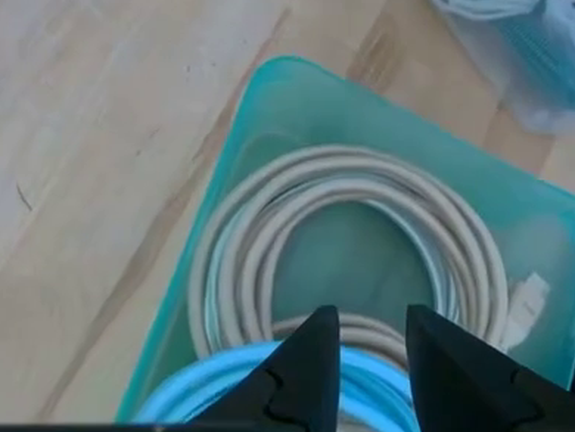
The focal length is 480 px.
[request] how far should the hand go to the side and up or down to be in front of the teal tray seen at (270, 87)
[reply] Left: 1.6 inches; up: 1.7 inches
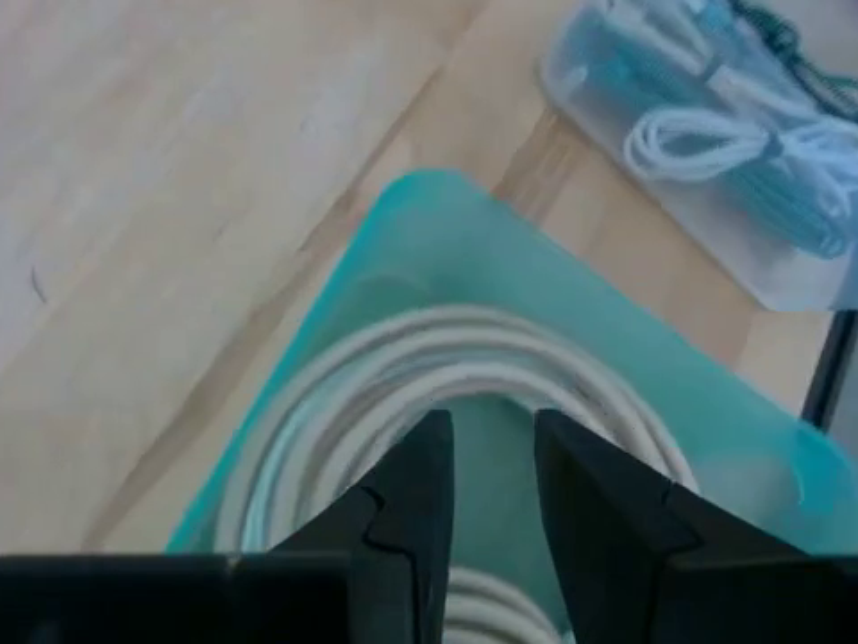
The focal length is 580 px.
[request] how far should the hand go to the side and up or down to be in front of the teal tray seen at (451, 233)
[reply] Left: 0.2 inches; up: 0.5 inches
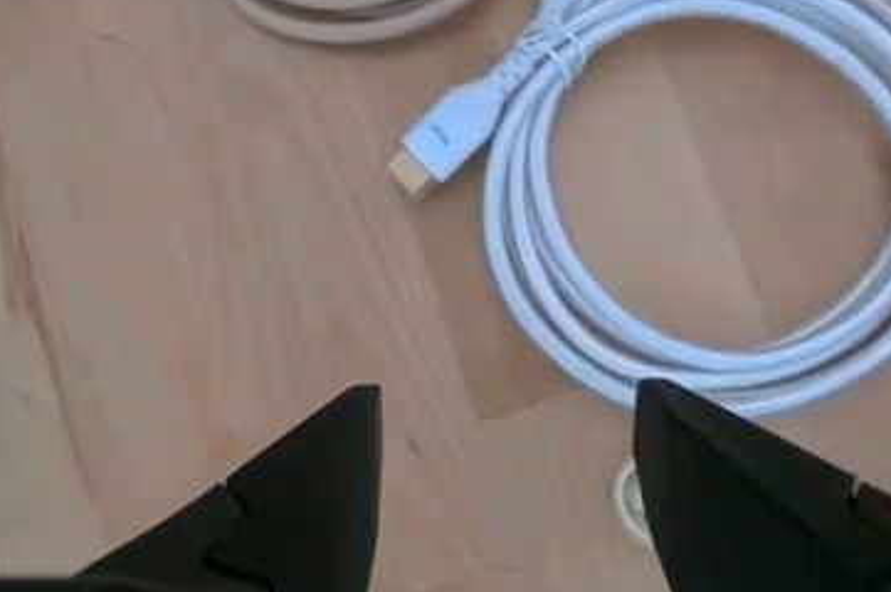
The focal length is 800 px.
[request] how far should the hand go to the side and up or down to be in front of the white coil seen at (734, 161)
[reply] Right: 3.3 inches; up: 0.1 inches
